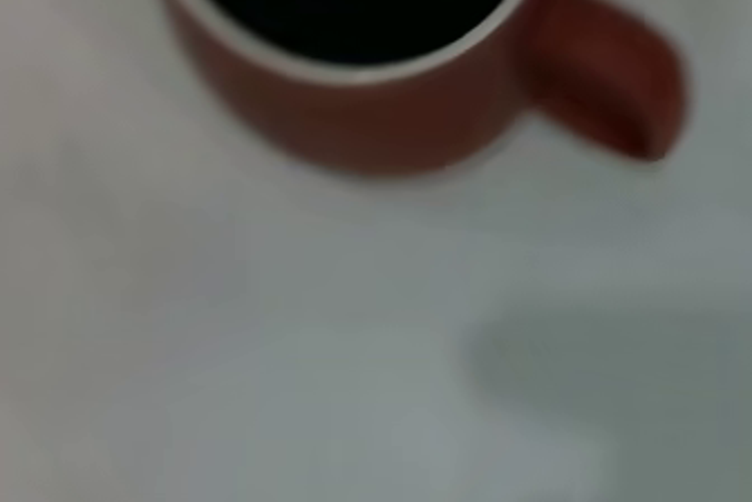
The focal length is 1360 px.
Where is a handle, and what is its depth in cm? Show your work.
Location: (600, 70)
Endpoints: (526, 34), (686, 115)
Size in pixels = sqrt((686 - 526)**2 + (115 - 34)**2) = 179 px
Real size ~ 4.2 cm
Depth = focal length * real size / size in pixels = 1360 * 4.2 / 179 = 31.9 cm
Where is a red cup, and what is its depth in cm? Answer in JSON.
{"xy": [556, 50], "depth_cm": 30.1}
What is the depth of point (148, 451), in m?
0.35
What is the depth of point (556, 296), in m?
0.36
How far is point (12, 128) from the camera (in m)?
0.34
